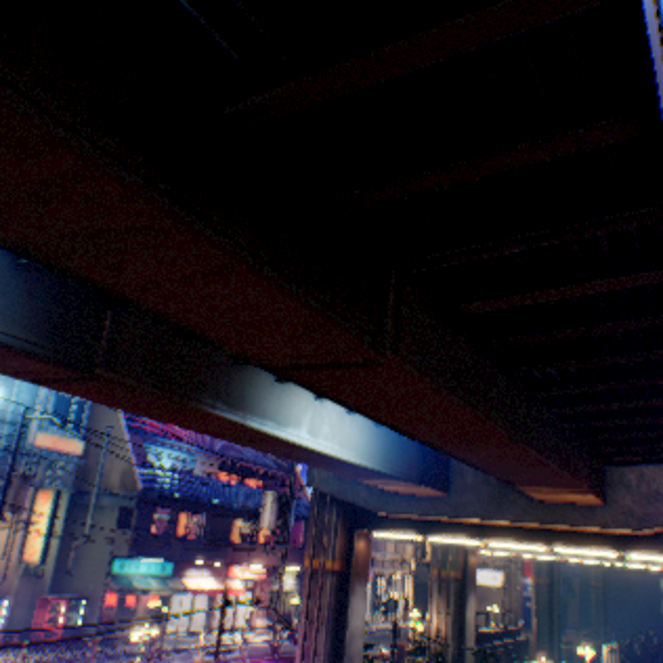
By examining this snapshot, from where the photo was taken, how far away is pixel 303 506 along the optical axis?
157 feet

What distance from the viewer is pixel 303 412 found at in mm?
16808

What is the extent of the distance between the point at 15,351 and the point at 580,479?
15231mm

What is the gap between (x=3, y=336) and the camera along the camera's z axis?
32.7 feet

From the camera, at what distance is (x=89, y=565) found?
34272mm

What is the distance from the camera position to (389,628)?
5505cm

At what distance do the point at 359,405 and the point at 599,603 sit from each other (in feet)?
254

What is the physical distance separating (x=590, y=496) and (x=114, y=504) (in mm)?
23985

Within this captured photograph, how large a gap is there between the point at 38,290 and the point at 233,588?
111 feet

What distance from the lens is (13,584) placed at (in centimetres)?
3104

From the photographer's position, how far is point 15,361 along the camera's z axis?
11.1 metres

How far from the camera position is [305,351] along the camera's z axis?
873cm

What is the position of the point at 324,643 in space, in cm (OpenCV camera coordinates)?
(-28, 1202, 2595)

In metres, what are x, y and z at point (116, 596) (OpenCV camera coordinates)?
(-10.77, 13.29, 33.74)

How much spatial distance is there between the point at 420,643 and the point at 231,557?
477 inches

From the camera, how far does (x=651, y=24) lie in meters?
5.61

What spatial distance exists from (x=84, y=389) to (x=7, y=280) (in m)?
3.19

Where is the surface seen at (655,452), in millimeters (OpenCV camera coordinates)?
(10133, 3772, 20932)
